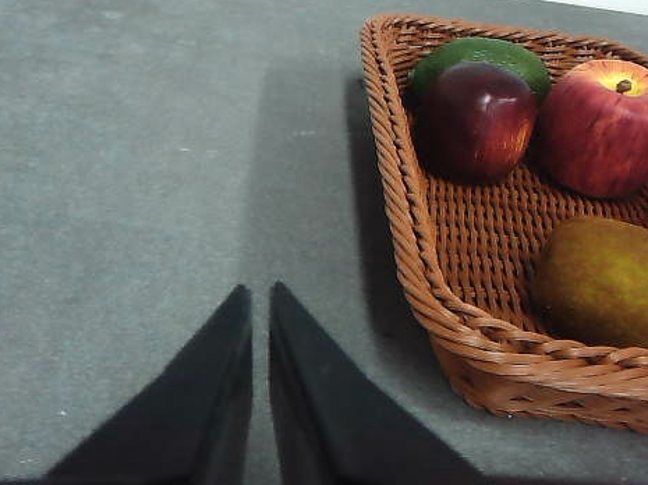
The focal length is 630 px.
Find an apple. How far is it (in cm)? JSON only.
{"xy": [611, 119], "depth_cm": 32.8}
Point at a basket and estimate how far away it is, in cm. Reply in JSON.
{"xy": [468, 241], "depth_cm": 32.4}
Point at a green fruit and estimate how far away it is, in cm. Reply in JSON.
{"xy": [615, 283], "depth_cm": 24.7}
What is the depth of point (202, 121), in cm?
39.9
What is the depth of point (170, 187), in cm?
33.8
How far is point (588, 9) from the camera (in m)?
0.70
